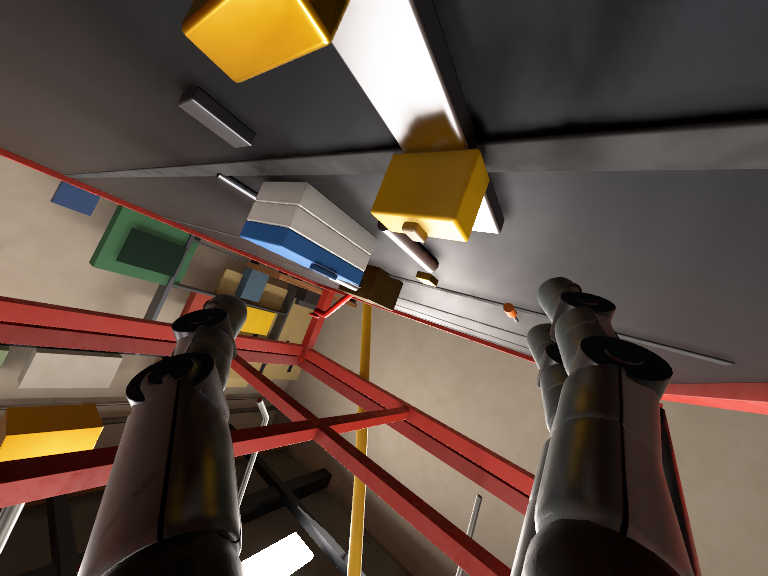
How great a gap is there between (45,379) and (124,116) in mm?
5096

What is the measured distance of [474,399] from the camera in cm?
459.8

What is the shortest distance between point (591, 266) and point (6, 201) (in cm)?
535.1

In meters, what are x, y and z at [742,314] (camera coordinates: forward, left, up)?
(0.227, -0.296, -0.022)

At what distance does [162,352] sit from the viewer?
1.99m

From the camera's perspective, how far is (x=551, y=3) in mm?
84

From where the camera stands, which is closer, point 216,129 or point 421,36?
point 421,36

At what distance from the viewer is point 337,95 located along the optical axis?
155 millimetres

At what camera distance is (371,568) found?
4178mm

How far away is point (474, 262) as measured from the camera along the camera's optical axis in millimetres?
350

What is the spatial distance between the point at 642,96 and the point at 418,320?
206.4 centimetres

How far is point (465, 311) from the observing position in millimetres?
824

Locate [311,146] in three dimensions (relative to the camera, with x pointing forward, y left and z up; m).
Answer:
(0.220, 0.058, 0.113)

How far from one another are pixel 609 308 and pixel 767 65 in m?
0.08

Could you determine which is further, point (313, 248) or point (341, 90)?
point (313, 248)

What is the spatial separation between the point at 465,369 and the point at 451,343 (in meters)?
0.51

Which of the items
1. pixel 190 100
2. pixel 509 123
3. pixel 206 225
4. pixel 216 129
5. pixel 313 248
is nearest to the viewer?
pixel 509 123

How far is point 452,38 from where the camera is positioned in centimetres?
10.4

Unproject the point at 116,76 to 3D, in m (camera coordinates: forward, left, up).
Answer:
(0.226, 0.220, 0.174)

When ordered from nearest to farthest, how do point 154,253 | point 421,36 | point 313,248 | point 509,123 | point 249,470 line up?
point 421,36 → point 509,123 → point 313,248 → point 249,470 → point 154,253

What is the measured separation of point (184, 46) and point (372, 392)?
2512mm

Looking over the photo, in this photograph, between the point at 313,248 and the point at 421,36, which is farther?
the point at 313,248

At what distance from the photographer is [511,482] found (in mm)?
1745
